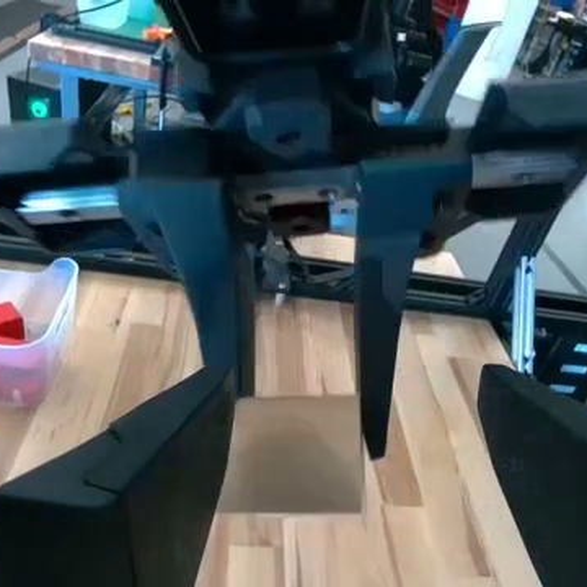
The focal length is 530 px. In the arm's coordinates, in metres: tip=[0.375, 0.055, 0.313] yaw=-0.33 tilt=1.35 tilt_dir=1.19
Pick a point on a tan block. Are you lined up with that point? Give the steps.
Tan block: at (289, 465)
Going straight down, the gripper lands at: (348, 446)
Error right in the image ≈ -0.012 m
Error up in the image ≈ -0.004 m
Image right, in the arm's axes = (cos(yaw), sin(yaw)) = (cos(-0.33), sin(-0.33)) = (0.946, -0.324)
Image up, in the arm's axes = (-sin(yaw), cos(yaw)) = (0.324, 0.946)
Move = error right × image right + error up × image up = -0.012 × (0.946, -0.324) + (-0.004) × (0.324, 0.946) = (-0.013, 0.000) m
Target = tip + move = (0.375, 0.055) + (-0.013, 0.000) = (0.362, 0.055) m
Length of the move = √((-0.013)² + 0.000²) = 0.013 m
Lined up (within 0.02 m)? 0.013 < 0.02, so yes
